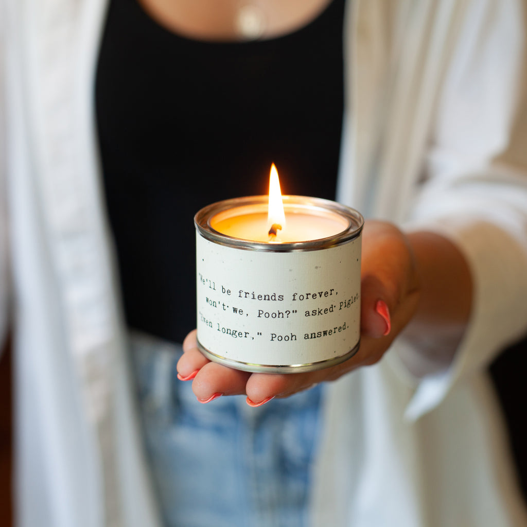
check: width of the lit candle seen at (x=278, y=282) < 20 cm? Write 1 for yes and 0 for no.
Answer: 1
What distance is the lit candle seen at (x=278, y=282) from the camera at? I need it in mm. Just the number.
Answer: 372
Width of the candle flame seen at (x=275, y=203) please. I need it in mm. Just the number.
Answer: 6
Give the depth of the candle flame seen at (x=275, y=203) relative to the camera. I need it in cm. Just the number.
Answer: 38.9
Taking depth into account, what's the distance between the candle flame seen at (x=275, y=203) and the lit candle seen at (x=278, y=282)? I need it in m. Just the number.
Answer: 0.039
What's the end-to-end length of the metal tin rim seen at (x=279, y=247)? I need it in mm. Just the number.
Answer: 77
